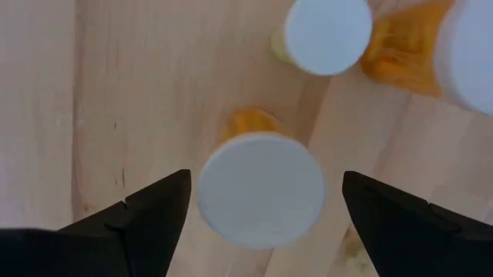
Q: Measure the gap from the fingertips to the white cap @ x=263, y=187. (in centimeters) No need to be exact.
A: 2 centimeters
